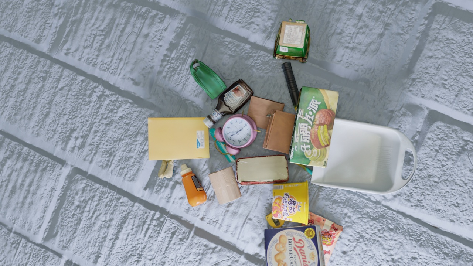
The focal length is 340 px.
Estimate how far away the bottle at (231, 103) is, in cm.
115.4
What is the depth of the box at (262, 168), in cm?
110.6
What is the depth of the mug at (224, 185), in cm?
112.3
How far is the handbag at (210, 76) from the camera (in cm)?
112.7
